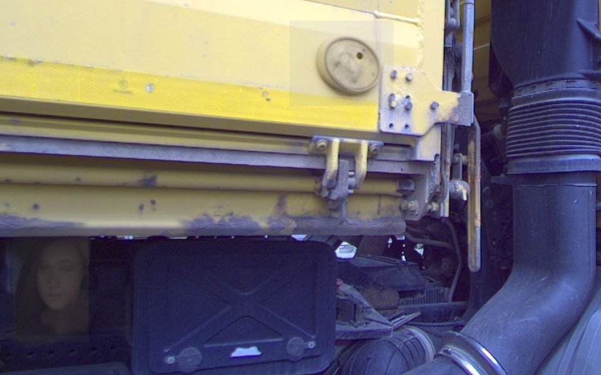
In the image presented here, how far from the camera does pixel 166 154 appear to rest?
106 cm

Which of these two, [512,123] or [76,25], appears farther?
[512,123]

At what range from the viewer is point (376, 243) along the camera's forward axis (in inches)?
125

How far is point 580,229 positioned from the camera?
179 cm

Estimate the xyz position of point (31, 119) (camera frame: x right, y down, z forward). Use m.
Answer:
(-0.50, -0.13, 1.28)

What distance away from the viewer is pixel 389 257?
3.23 meters

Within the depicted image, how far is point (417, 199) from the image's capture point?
104 inches

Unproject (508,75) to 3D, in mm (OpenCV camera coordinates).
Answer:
(598, -312, 1693)

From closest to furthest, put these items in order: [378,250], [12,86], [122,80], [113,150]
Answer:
1. [113,150]
2. [12,86]
3. [122,80]
4. [378,250]

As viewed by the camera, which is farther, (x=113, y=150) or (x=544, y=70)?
(x=544, y=70)

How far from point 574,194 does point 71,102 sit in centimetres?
118

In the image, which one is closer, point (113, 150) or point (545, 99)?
point (113, 150)

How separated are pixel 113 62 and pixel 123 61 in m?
0.02

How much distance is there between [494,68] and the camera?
201 centimetres

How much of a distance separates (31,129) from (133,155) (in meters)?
0.28

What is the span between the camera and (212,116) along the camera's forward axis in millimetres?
1406

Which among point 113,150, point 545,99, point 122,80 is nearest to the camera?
point 113,150

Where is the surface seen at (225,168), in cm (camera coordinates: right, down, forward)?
(-13, -3, 117)

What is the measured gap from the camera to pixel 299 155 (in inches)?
48.5

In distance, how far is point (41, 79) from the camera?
1.27 meters

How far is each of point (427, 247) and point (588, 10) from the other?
52.9 inches

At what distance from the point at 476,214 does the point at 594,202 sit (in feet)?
1.69

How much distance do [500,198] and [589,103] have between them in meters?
0.46
